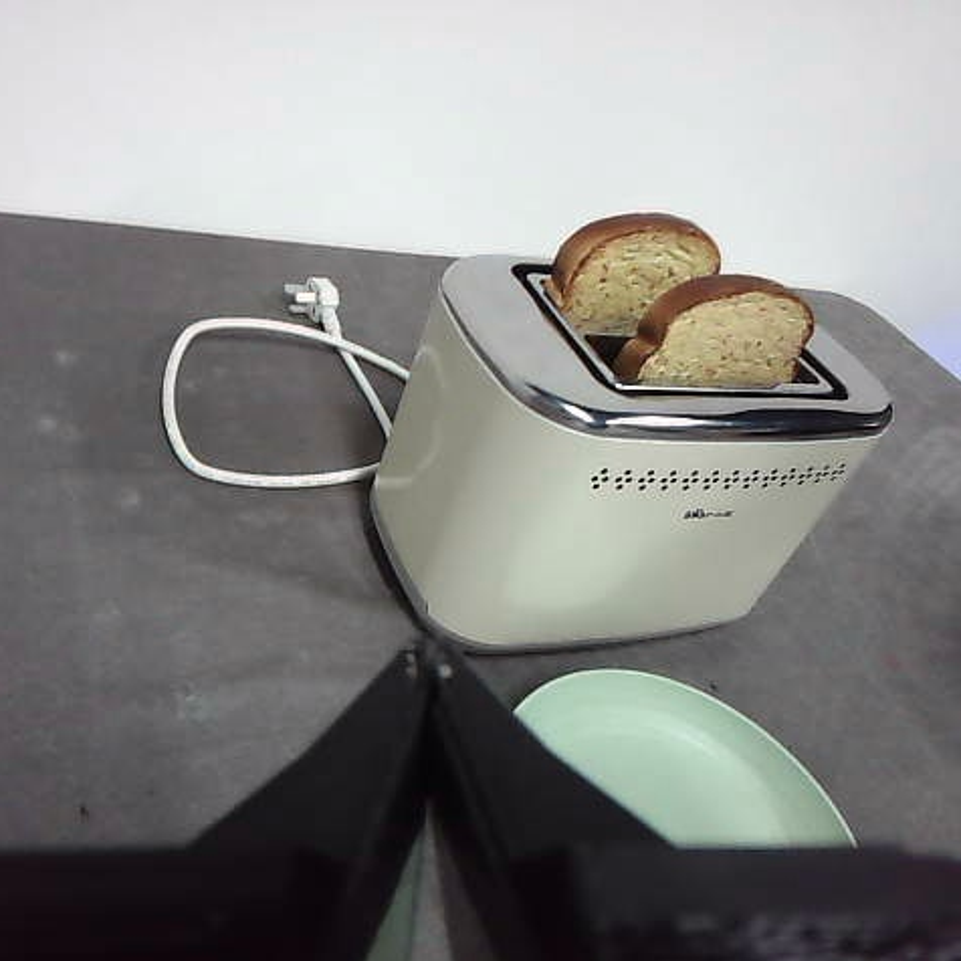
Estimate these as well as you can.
Compute the norm of the vector from the toaster at [562, 505] to the mint-green plate at [665, 748].
A: 15.8 centimeters B: 23.3 centimeters
Answer:
A
Tell me how wide the bread at [719, 332] is.
A: 5.7 centimeters B: 11.0 centimeters C: 2.9 centimeters D: 21.4 centimeters
Answer:
A
Depth to the toaster, please.
A: 43.8 centimeters B: 86.7 centimeters
Answer:
A
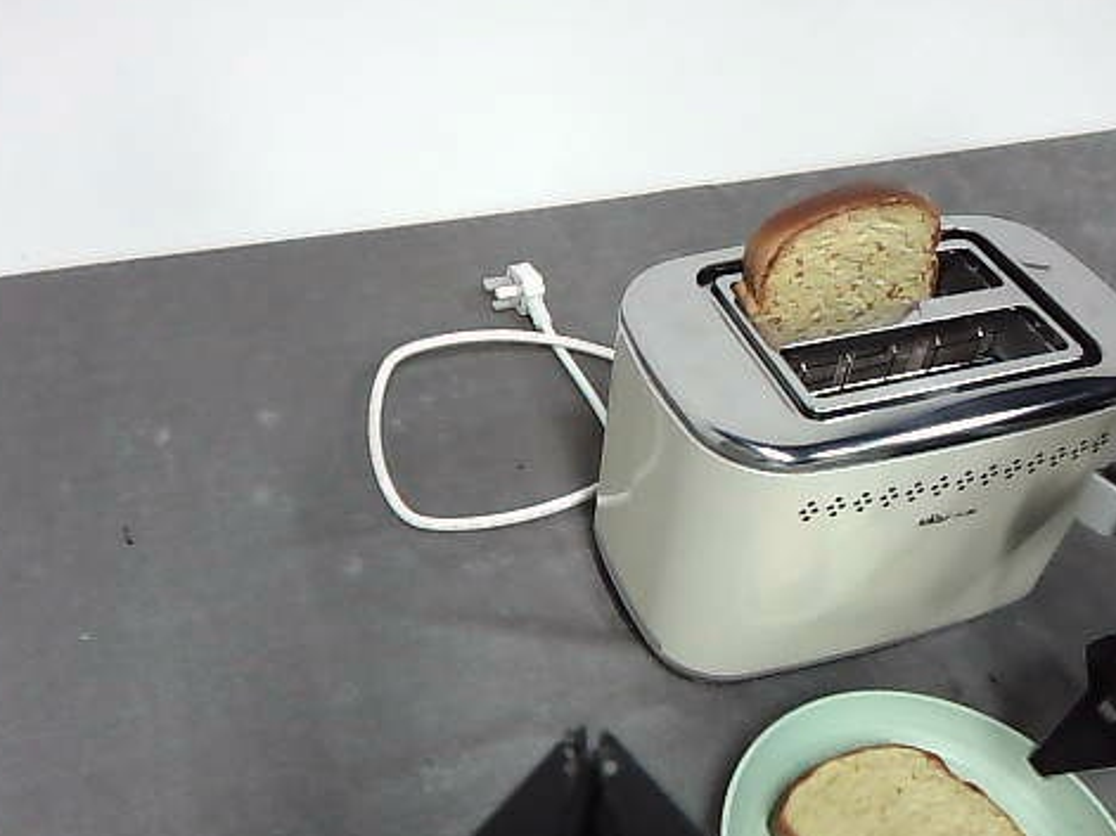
Compute the norm of the vector from the bread at [842, 264] to the mint-green plate at [1057, 811].
A: 59.7 centimeters B: 28.3 centimeters C: 41.1 centimeters
Answer:
B
Depth to the mint-green plate, please.
A: 79.3 centimeters B: 52.1 centimeters C: 120.9 centimeters
Answer:
B
